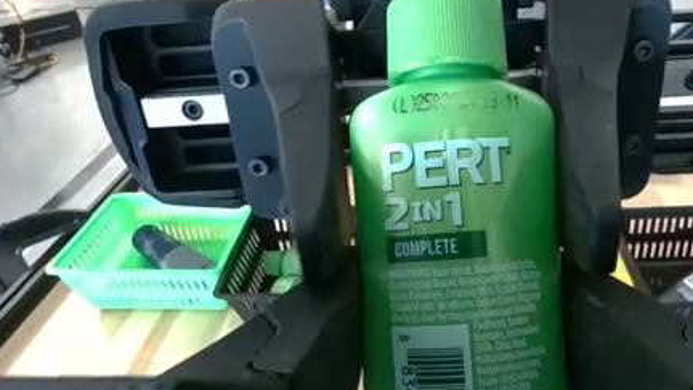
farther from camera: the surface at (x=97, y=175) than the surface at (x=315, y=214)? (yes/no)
yes
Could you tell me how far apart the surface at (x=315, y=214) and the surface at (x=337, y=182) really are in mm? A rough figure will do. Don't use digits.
ten millimetres
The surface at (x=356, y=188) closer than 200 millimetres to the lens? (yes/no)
yes
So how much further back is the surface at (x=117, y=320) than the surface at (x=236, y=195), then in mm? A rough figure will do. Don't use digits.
three hundred thirteen millimetres
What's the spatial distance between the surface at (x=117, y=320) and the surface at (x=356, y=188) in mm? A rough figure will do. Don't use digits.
four hundred forty-nine millimetres
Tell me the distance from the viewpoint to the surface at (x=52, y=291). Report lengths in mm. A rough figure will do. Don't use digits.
five hundred twenty-three millimetres
